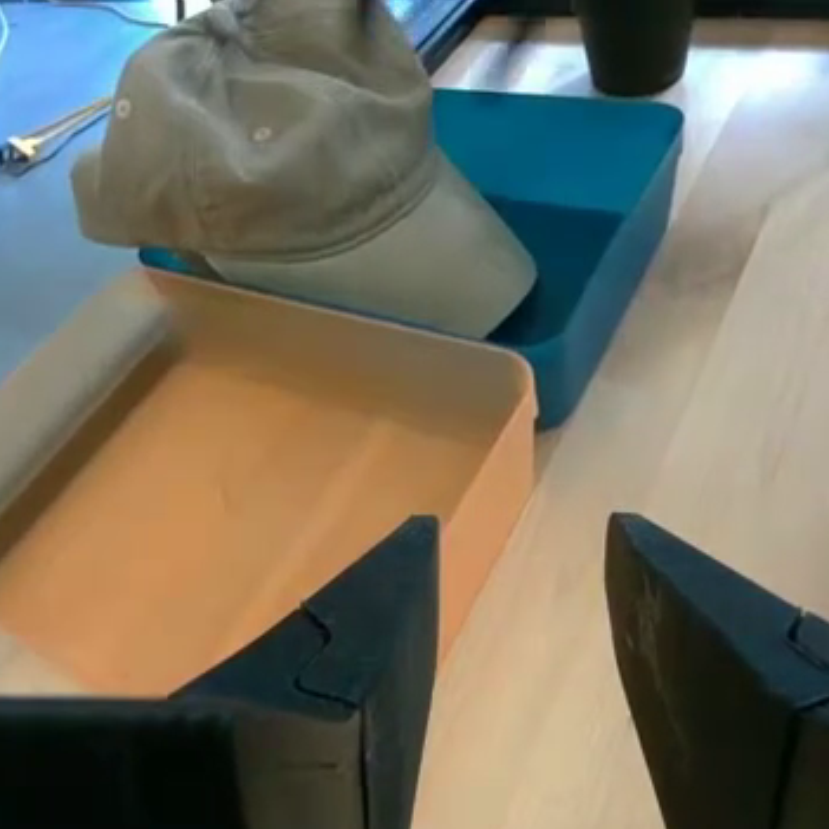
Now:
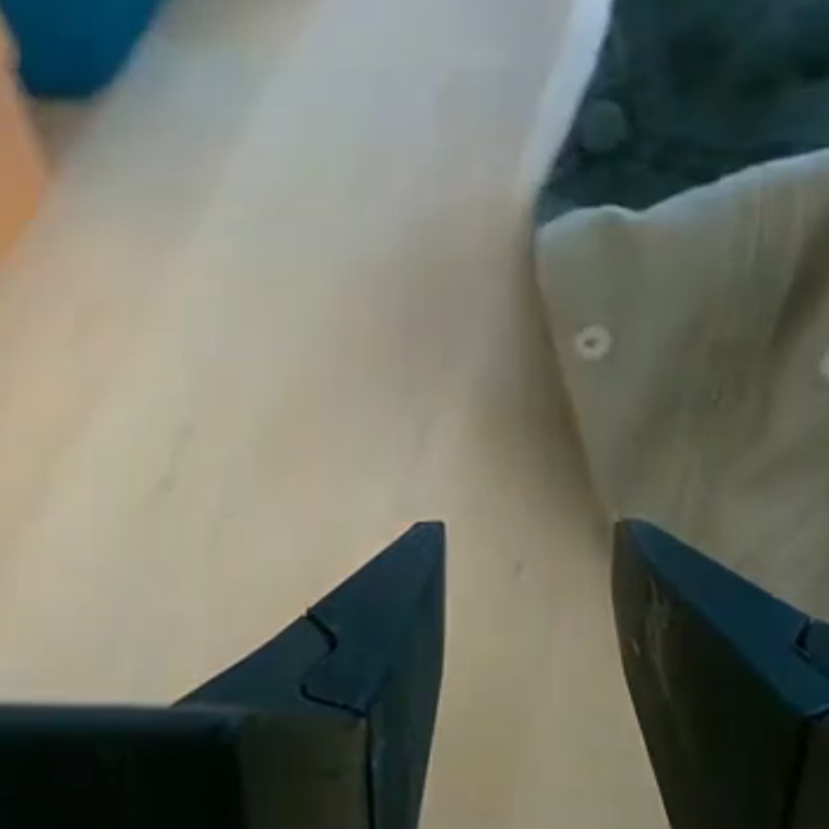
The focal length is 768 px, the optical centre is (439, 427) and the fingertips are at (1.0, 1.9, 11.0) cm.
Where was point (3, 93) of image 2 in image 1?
[530, 438]
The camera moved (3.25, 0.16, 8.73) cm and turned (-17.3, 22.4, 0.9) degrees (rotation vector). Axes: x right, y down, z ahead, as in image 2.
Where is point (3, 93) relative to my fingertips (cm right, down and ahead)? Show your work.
Same point in image 1: (530, 438)
Lens distortion: small
Without the rotation = (530, 438) rotated by (17.3, -22.4, -0.9) degrees = (217, 194)
Shift in x = 217 - 3 = 214 px
Pixels from centre = 217 - 439 = -222 px
Depth = (focal length × move right - pixels from centre × move ahead) / shift = (768 × 3.25 - (-222) × 8.73) / 214 = (2496 - (-1938.06)) / 214 = 4434.06 / 214 = 20.7 cm
Right of the camera ≈ -11.9 cm
Down from the camera ≈ -9.1 cm
From the fingertips = (right, down, depth) - fingertips = (-11.9, -9.1, 20.7) - (1.0, 1.9, 11.0) = (-12.9, -11.0, 9.7) cm
Between the fingers? no
